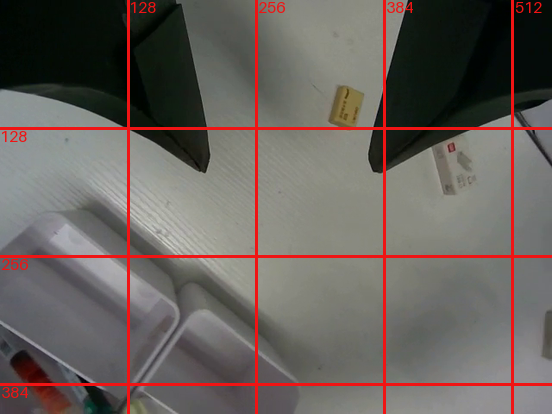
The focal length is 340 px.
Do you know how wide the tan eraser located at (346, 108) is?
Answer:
2.4cm
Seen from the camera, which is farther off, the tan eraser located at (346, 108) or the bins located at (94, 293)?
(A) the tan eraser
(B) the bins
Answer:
(A) the tan eraser
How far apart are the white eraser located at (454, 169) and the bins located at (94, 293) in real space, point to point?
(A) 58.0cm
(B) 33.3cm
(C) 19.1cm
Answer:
(B) 33.3cm
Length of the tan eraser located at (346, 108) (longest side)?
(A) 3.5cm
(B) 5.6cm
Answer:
(A) 3.5cm
